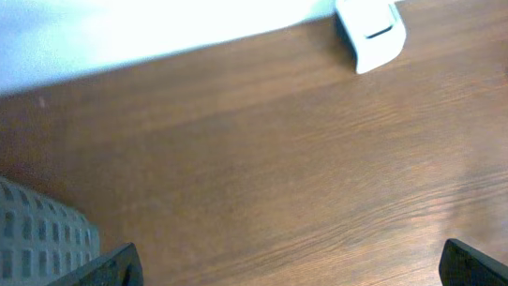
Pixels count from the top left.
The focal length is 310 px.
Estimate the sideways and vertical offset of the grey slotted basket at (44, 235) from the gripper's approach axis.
left: 27.0 centimetres; down: 15.5 centimetres

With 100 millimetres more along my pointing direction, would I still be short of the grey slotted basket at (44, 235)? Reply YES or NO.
YES

